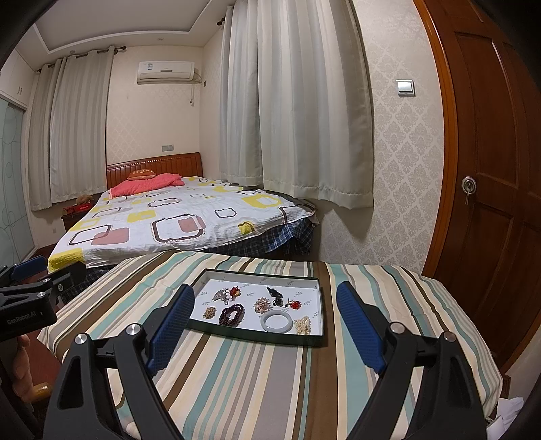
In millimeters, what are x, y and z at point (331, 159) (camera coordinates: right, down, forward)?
(349, -379, 993)

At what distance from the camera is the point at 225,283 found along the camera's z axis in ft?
1.913

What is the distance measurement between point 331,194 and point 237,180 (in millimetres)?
925

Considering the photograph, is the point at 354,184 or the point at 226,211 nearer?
the point at 354,184

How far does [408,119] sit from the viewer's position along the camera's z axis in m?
0.646

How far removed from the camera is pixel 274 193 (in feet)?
4.885

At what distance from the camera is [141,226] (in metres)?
0.906

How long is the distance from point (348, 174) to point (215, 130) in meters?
1.987

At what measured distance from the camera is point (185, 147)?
2.699 meters

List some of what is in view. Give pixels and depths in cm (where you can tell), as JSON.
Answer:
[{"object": "bench", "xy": [271, 372], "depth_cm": 31.1}, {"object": "dark bead bracelet", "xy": [232, 314]}, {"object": "door", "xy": [490, 169]}, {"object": "pale bangle", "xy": [276, 322]}, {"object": "shallow tray", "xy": [314, 340], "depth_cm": 35.5}]

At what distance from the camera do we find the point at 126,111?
78.87 inches

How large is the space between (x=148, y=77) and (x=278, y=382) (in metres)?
3.265

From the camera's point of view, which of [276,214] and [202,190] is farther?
[202,190]

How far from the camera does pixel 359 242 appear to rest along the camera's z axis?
3.421ft

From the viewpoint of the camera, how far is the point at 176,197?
5.093ft

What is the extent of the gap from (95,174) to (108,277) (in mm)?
2319

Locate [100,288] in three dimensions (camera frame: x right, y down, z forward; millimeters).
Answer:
(-540, 185, 507)

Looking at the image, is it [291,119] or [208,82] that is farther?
[208,82]
